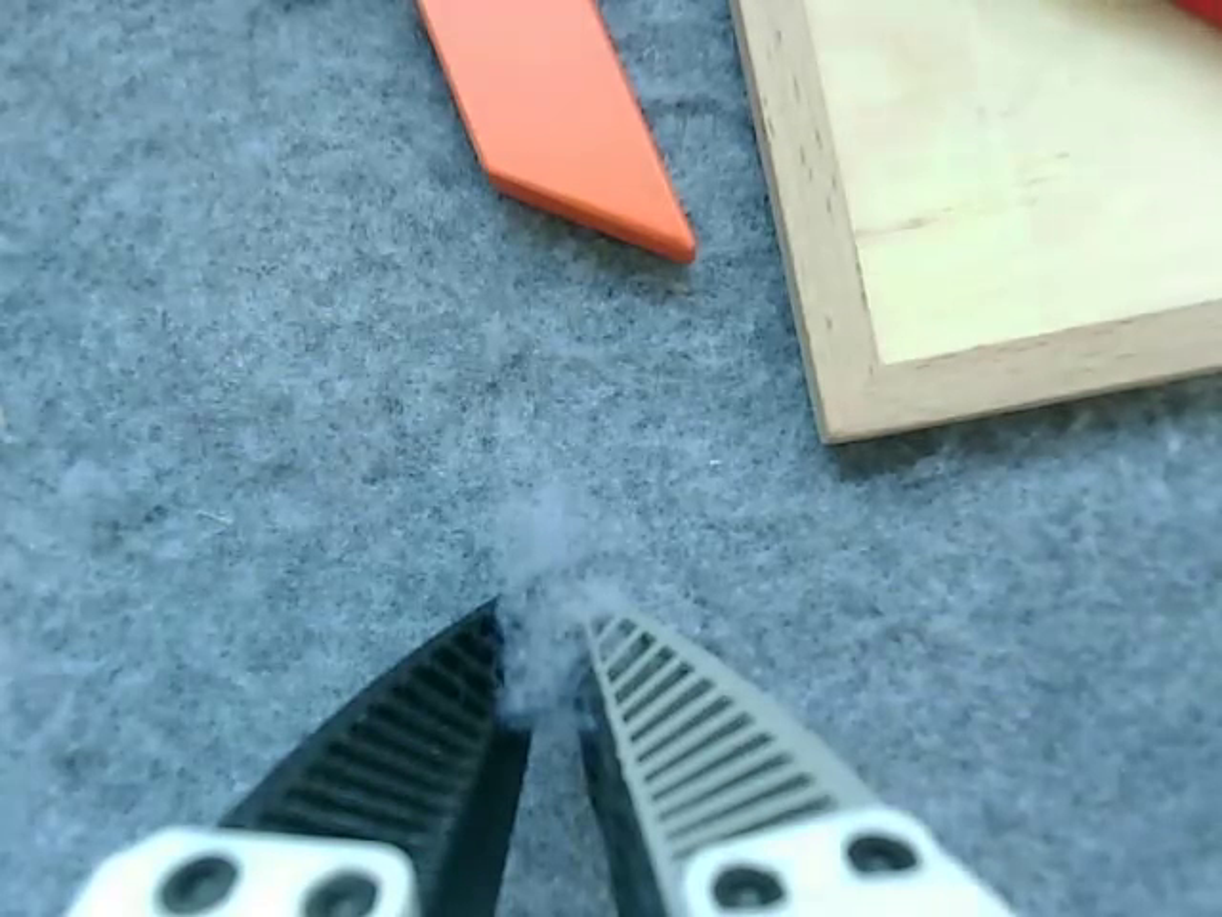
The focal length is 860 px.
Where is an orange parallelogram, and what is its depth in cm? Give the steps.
Pixel: (556, 117)
Opposite edges: (480, 162), (635, 97)
Span in the image = √((635 - 480)² + (162 - 97)²) = 168 px
Actual span ≈ 2.5 cm
Distance from the camera = focal length · actual span / span in the image = 860 · 2.5 / 168 = 12.8 cm
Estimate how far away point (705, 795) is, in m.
0.084
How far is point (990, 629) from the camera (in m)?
0.124
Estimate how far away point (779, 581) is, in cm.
12.7
